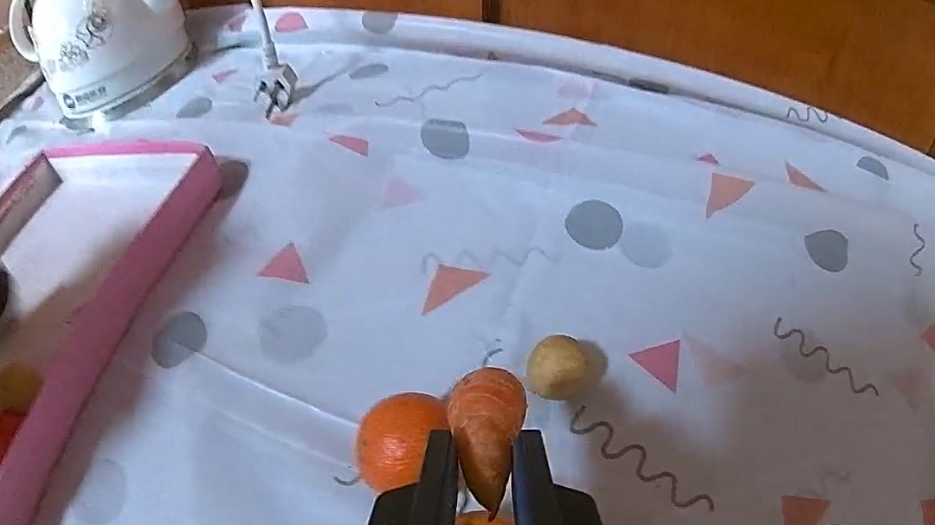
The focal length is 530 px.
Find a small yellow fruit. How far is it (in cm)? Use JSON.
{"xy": [559, 368], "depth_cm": 20.6}
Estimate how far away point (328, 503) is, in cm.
18.4
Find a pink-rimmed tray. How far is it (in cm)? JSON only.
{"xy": [87, 227], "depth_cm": 27.5}
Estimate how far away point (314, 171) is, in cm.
29.3
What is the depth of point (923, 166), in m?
0.31
